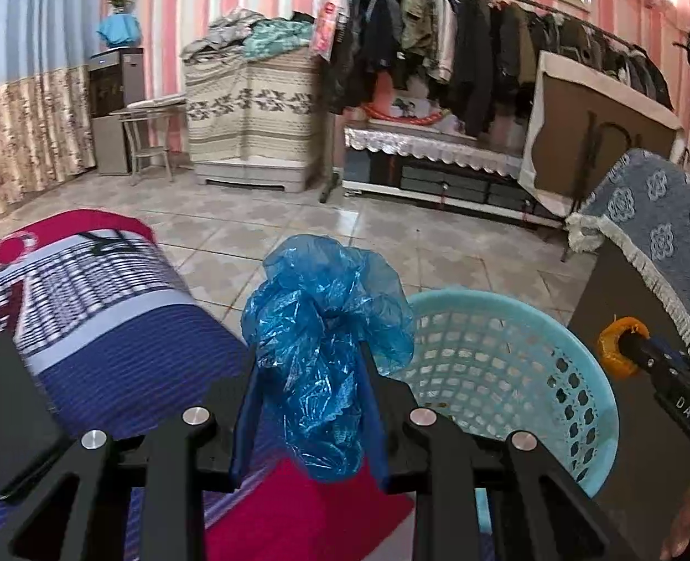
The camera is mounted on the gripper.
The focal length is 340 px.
the light blue basket near <585, 404> observed depth (m):
0.26
measured distance the crumpled blue plastic bag near <328, 354> to the light blue basket near <585, 404> (m):
0.31
the crumpled blue plastic bag near <328, 354> camera depth (m):
0.11
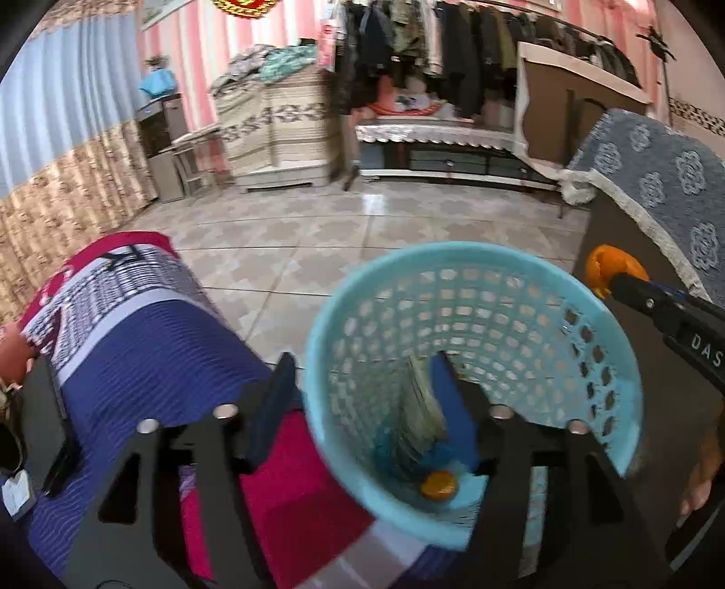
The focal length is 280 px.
the light blue plastic basket near <567, 363> observed depth (m):
0.21
measured distance the light blue plastic basket near <567, 363> to the spot at <206, 326> (m):
0.34
the spot at <286, 223> camera depth (m):
1.44
